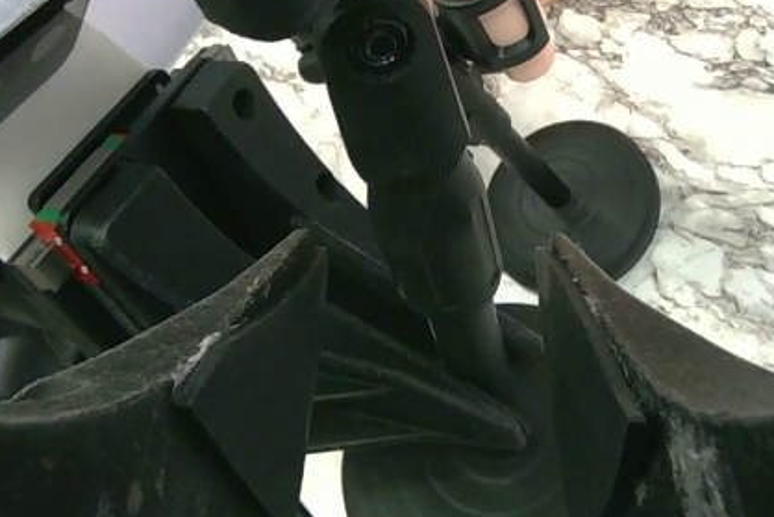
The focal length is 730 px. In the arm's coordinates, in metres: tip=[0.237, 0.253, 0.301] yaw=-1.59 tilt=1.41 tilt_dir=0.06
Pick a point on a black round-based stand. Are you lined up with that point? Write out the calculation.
Black round-based stand: pixel (610, 215)
Where the gripper would land if lowered vertically: (435, 254)
Error right in the picture ≈ -0.028 m (measured in the arm's xy plane; from this camera angle, the point appears right of the landing spot)
Error up in the picture ≈ 0.123 m
Picture right, in the arm's axes = (cos(yaw), sin(yaw)) = (cos(-1.59), sin(-1.59)) = (-0.019, -1.000)
Picture up, in the arm's axes = (-sin(yaw), cos(yaw)) = (1.000, -0.019)
Move = error right × picture right + error up × picture up = -0.028 × (-0.019, -1.000) + 0.123 × (1.000, -0.019) = (0.124, 0.026) m
New position = tip + move = (0.237, 0.253) + (0.124, 0.026) = (0.361, 0.279) m
Length of the move = √(0.124² + 0.026²) = 0.127 m
Lined up (within 0.02 m)? 0.127 ≥ 0.02, so no
